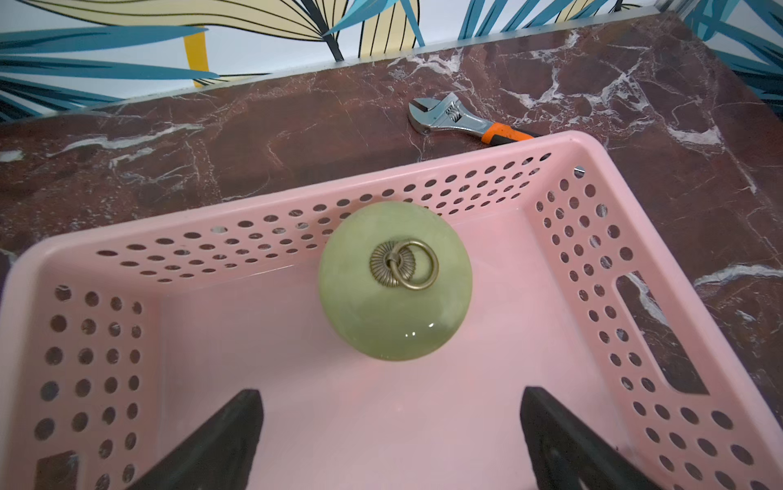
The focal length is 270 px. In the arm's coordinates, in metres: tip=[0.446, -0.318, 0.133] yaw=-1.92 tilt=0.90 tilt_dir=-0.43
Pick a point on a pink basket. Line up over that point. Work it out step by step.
Pink basket: at (254, 237)
Spot straight below the gripper: (375, 387)
Error right in the picture ≈ -0.083 m
Error up in the picture ≈ 0.084 m
Picture right, in the arm's axes = (cos(yaw), sin(yaw)) = (cos(-1.92), sin(-1.92)) = (-0.342, -0.940)
Picture up, in the arm's axes = (-sin(yaw), cos(yaw)) = (0.940, -0.342)
Move = error right · picture right + error up · picture up = -0.083 · (-0.342, -0.940) + 0.084 · (0.940, -0.342) = (0.107, 0.049) m
Target = tip + move = (0.446, -0.318) + (0.107, 0.049) = (0.553, -0.269) m
Distance to move = √(0.107² + 0.049²) = 0.118 m
Lined up already (within 0.02 m)? 0.118 ≥ 0.02, so no
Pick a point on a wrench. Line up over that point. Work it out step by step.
Wrench: at (458, 119)
Spot straight below the gripper: (375, 387)
Error right in the picture ≈ 0.080 m
Error up in the picture ≈ 0.236 m
Picture right, in the arm's axes = (cos(yaw), sin(yaw)) = (cos(-1.92), sin(-1.92)) = (-0.342, -0.940)
Picture up, in the arm's axes = (-sin(yaw), cos(yaw)) = (0.940, -0.342)
Move = error right · picture right + error up · picture up = 0.080 · (-0.342, -0.940) + 0.236 · (0.940, -0.342) = (0.194, -0.156) m
Target = tip + move = (0.446, -0.318) + (0.194, -0.156) = (0.640, -0.474) m
Distance to move = √(0.194² + (-0.156)²) = 0.249 m
Lined up already (within 0.02 m)? 0.249 ≥ 0.02, so no
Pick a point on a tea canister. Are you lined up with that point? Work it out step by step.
Tea canister: at (381, 323)
Spot straight below the gripper: (375, 387)
Error right in the picture ≈ -0.003 m
Error up in the picture ≈ 0.028 m
Picture right, in the arm's axes = (cos(yaw), sin(yaw)) = (cos(-1.92), sin(-1.92)) = (-0.342, -0.940)
Picture up, in the arm's axes = (-sin(yaw), cos(yaw)) = (0.940, -0.342)
Move = error right · picture right + error up · picture up = -0.003 · (-0.342, -0.940) + 0.028 · (0.940, -0.342) = (0.027, -0.007) m
Target = tip + move = (0.446, -0.318) + (0.027, -0.007) = (0.473, -0.325) m
Distance to move = √(0.027² + (-0.007)²) = 0.028 m
Lined up (within 0.02 m)? 0.028 ≥ 0.02, so no
